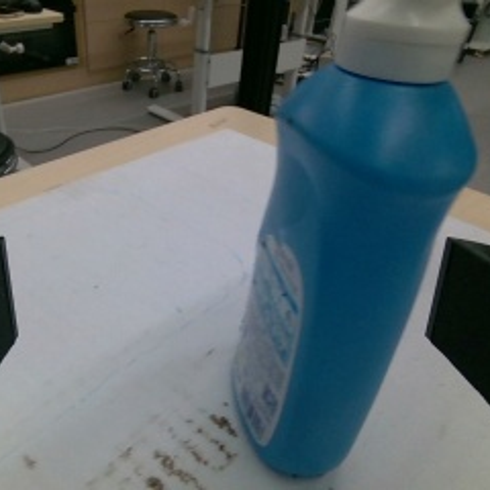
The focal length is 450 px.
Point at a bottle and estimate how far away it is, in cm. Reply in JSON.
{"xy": [350, 254], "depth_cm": 13.4}
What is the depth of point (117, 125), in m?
2.23
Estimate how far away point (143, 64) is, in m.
2.65
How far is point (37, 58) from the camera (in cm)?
238.1
